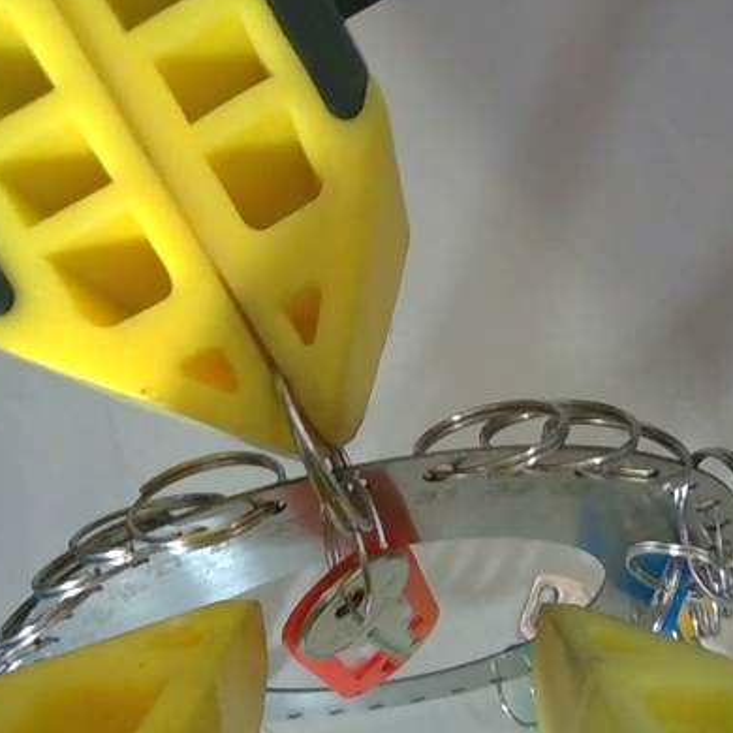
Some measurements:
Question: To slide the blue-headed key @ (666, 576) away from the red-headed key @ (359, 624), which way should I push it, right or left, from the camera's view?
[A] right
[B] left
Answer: [A]

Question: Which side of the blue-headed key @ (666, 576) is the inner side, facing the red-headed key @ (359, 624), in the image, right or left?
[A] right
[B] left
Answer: [B]

